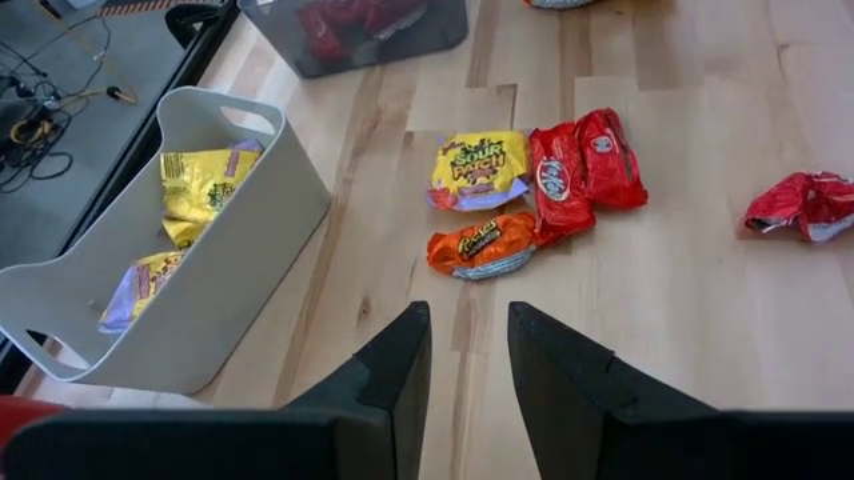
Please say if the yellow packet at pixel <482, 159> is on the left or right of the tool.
right
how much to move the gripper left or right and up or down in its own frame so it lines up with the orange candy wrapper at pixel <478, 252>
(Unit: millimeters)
right: 18 mm, down: 39 mm
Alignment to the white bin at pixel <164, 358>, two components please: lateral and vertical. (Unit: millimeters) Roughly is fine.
left: 163 mm, down: 90 mm
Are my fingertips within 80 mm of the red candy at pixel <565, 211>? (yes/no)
no
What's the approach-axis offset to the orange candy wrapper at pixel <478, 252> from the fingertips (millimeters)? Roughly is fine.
approximately 148 mm
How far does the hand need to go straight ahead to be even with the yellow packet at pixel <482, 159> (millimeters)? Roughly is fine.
approximately 205 mm
